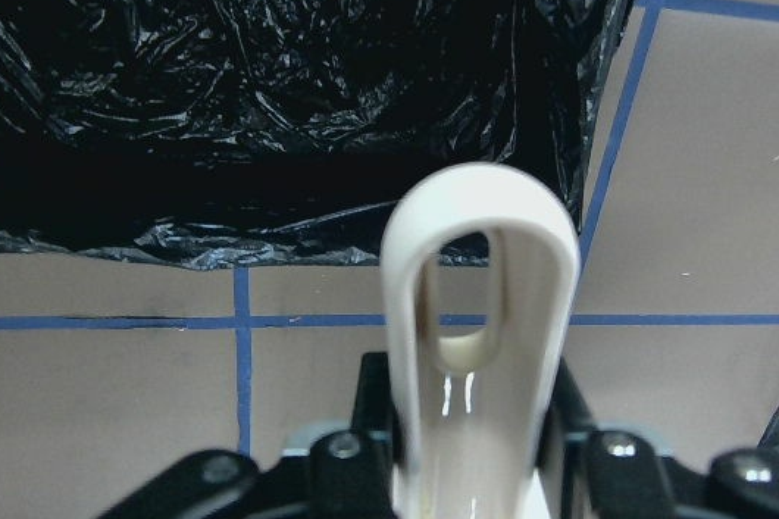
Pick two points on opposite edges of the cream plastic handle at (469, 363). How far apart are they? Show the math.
Actual size ≈ 3.3 cm
Opposite edges: (389, 357), (556, 370)
Apparent size = √((556 − 389)² + (370 − 357)²) = 168 px
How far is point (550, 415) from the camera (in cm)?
13.5
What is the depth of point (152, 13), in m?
0.361
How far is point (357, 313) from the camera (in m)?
0.492
